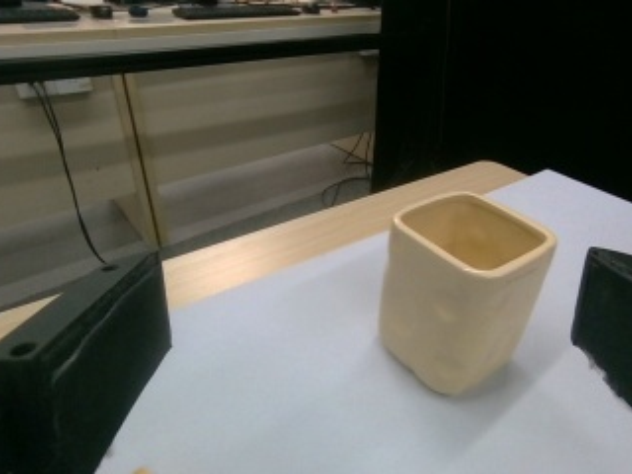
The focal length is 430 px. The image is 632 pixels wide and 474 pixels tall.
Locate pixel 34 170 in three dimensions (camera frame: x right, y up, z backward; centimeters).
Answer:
(-78.4, 18.5, -121.3)

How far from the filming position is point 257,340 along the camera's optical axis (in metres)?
0.330

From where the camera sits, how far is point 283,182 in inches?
80.73

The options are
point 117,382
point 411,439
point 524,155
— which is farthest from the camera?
point 524,155

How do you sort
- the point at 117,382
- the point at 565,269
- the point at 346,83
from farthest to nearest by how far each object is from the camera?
1. the point at 346,83
2. the point at 565,269
3. the point at 117,382

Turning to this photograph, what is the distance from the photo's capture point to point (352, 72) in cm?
172.8

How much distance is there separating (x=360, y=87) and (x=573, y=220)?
1.433 meters

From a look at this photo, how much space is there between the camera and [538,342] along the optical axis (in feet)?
1.092

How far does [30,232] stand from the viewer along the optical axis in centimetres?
163.0

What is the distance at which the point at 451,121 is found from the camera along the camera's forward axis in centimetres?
144.4

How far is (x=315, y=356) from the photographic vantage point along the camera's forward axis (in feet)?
1.046

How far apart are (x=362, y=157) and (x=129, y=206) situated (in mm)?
1204

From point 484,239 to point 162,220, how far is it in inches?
56.11

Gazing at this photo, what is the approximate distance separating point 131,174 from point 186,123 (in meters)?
0.245

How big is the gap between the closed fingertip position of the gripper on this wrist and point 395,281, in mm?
173

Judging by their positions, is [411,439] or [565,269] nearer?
[411,439]

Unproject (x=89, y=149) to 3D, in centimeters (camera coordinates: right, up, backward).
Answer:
(-66.7, 26.0, -128.3)

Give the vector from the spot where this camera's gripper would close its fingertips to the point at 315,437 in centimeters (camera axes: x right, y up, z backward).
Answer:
(-1.3, -11.6, -15.1)

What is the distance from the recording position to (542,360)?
319 millimetres

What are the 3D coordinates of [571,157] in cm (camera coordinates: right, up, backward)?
(64.8, 20.2, -105.9)

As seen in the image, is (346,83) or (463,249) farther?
(346,83)

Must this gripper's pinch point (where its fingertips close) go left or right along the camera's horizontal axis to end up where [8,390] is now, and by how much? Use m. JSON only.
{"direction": "left", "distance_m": 0.051}

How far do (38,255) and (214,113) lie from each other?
2.613 feet

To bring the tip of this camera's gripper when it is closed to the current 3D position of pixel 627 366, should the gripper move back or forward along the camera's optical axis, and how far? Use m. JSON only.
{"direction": "back", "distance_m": 0.037}

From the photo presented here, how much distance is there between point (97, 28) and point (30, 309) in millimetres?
1046

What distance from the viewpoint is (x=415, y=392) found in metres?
0.293
